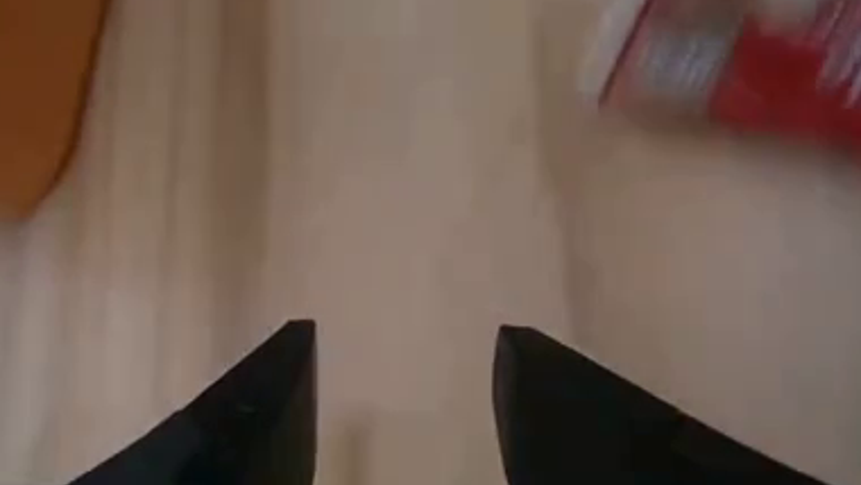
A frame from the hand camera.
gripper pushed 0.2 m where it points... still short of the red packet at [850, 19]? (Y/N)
N
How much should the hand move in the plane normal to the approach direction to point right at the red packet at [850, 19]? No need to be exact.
right 13 cm; up 4 cm
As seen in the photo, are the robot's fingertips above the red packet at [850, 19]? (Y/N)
N
